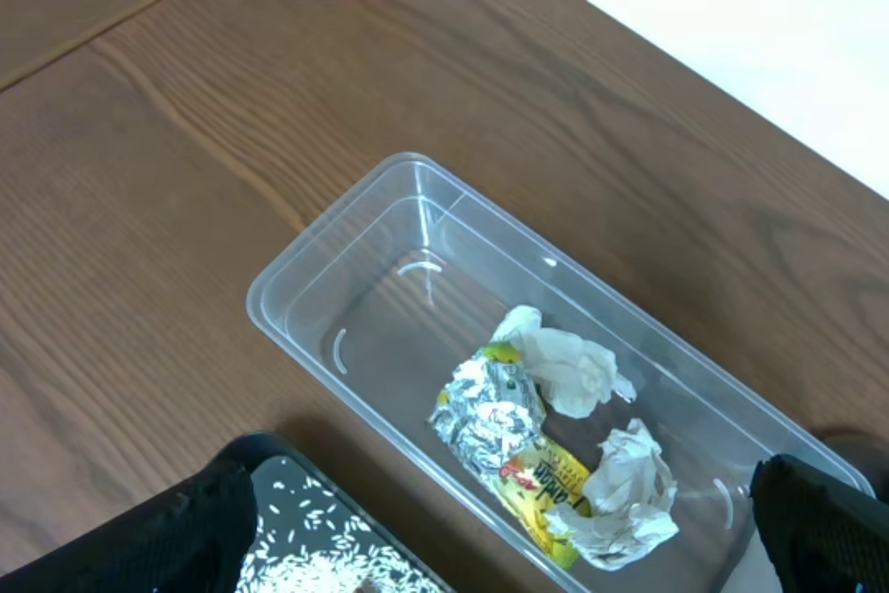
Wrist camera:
Is the crinkled foil wrapper on the right-hand or left-hand side of the paper wad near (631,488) in this picture?
left
is the crinkled foil wrapper too wide for a gripper opening of 0.03 metres? Write 1 for yes and 0 for no.
1
